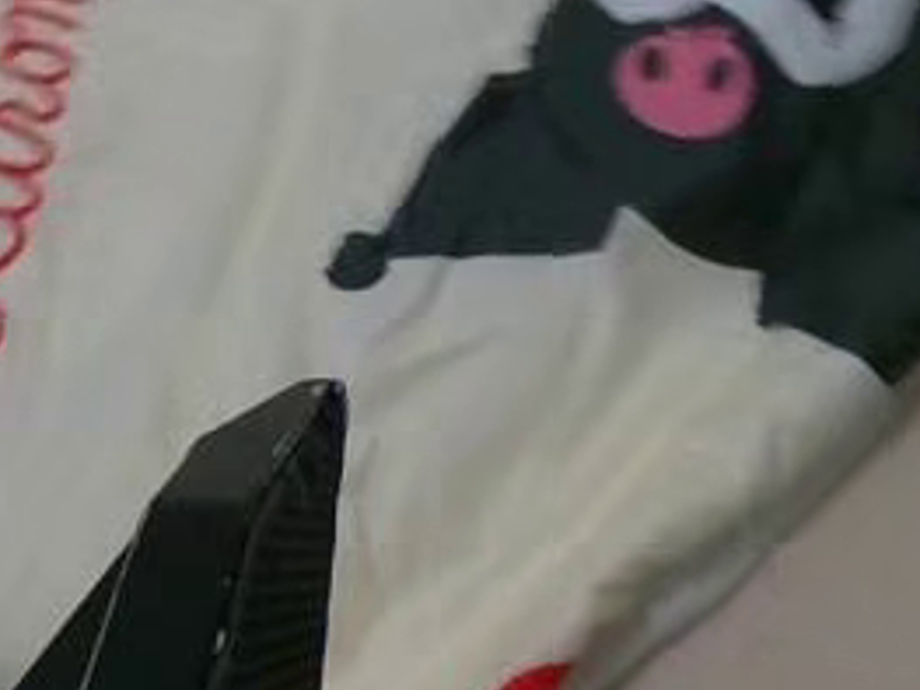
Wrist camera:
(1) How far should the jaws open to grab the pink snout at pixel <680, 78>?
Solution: 4.2 centimetres
